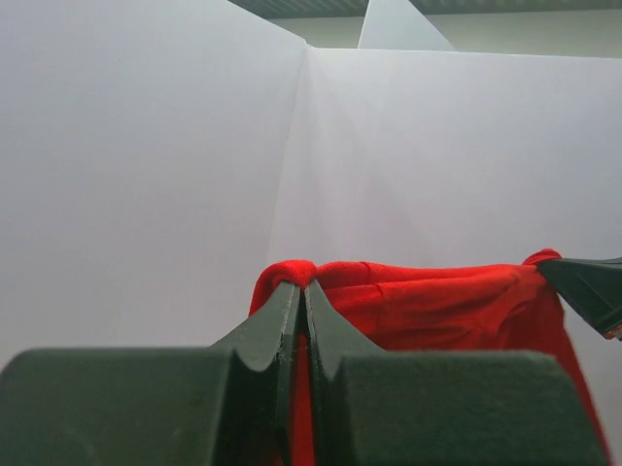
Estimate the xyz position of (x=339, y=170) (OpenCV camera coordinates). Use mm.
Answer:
(86, -158, 909)

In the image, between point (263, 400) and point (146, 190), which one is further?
point (146, 190)

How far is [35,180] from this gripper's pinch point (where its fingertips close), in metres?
0.64

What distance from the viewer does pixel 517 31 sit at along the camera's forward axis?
2.21 metres

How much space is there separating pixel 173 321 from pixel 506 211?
73.5 cm

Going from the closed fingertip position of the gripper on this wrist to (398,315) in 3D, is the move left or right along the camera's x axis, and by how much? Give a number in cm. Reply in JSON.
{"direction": "right", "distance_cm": 5.2}

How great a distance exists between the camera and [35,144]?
1.946ft

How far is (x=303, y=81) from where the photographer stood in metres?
0.97

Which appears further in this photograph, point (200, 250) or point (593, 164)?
point (200, 250)

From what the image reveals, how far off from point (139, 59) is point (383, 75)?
0.50 metres

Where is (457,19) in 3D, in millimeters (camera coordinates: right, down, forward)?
(983, -1385, 2407)

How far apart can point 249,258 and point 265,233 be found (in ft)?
0.27

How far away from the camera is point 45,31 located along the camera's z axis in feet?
1.86

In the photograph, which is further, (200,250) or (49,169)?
(200,250)

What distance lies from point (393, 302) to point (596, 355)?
0.54m

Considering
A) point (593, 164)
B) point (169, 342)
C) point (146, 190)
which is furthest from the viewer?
point (169, 342)

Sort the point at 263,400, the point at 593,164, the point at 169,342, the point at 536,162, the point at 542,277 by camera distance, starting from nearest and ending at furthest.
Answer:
the point at 263,400 < the point at 542,277 < the point at 593,164 < the point at 536,162 < the point at 169,342

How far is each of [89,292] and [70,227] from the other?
13.3 cm

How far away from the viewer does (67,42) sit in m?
0.59

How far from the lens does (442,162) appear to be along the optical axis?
75.4cm

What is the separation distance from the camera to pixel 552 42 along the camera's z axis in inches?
82.83

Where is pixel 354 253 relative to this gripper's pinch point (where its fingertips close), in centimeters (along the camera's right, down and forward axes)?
(12.0, 2.2, 73.8)

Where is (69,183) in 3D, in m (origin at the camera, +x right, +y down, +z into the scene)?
(-0.398, -0.090, 0.643)

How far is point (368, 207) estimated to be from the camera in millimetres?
862

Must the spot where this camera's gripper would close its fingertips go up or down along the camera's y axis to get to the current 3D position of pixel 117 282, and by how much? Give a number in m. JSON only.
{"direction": "down", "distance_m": 0.074}

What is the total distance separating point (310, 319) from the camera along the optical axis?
9.8cm

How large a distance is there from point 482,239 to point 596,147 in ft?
0.74
